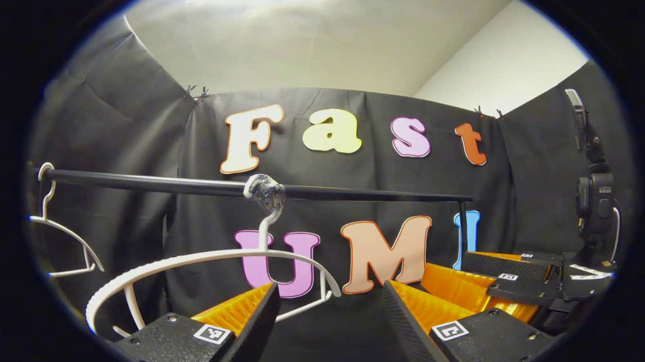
Q1. Tell me the distance between the camera and pixel (429, 309). I need it in m. Just the number.
A1. 0.089

Q2. Tell me the distance between the camera and pixel (234, 104). I need it in m. Just the number.
A2. 0.773

Q3. Tell me the distance between the camera and pixel (304, 279). I need it in m. Just the number.
A3. 0.549

Q4. Tell me the distance between the camera and pixel (231, 287). I need it in m. Just the number.
A4. 0.535

Q5. Tell me the distance between the camera and pixel (401, 153). I need it in m. Just the number.
A5. 0.683

Q6. Tell me the distance between the camera and pixel (167, 252). I need it in m. Just the number.
A6. 0.561

